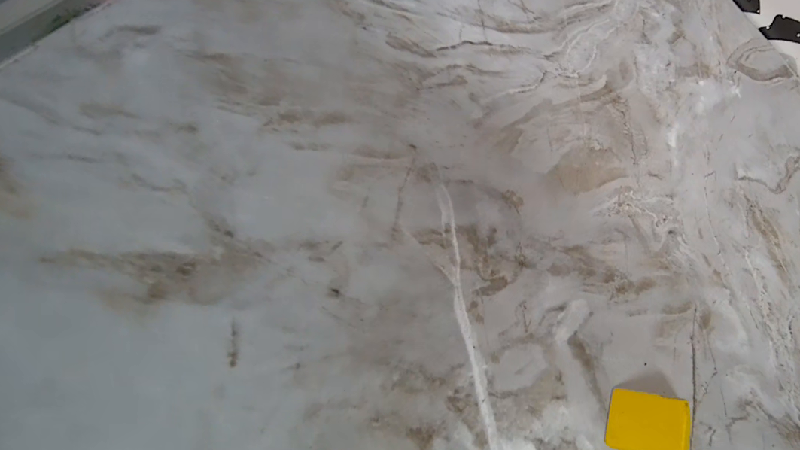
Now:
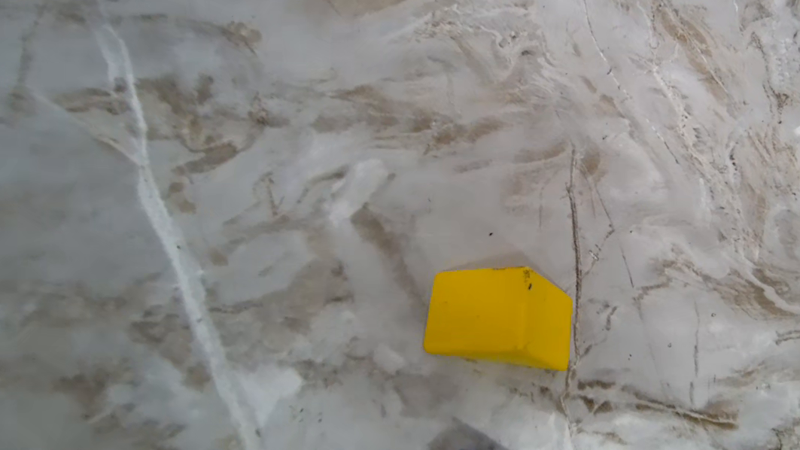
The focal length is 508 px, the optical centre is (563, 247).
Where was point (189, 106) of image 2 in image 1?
[483, 248]
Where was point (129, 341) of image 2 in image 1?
[446, 409]
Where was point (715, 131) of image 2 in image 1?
[780, 306]
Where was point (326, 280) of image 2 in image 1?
[552, 383]
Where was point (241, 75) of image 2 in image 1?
[511, 229]
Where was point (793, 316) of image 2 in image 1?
out of view
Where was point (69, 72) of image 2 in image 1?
[421, 215]
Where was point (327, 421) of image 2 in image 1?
out of view
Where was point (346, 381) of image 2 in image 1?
out of view
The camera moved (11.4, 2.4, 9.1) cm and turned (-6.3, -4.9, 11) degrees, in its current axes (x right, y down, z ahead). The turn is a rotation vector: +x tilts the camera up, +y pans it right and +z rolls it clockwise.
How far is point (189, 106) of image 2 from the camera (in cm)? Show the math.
In image 1: (483, 248)
Lens distortion: small
Corrected for the turn = (483, 248) rotated by (6.3, 4.9, -11) degrees = (523, 204)
Disparity in x = 523 − 189 = 334 px
Pixels from centre = 523 − 563 = -40 px
Depth = (focal length × move right − pixels from centre × move ahead) ÷ disparity = (508 × 11.4 − (-40) × 9.1) ÷ 334 = (5791.2 − (-364)) ÷ 334 = 6155.2 ÷ 334 = 18.4 cm
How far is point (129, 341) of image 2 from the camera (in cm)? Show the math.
In image 1: (446, 409)
Lens distortion: small, but non-square pixels can throw off triangulation
Estimated depth ≈ 15.9 cm
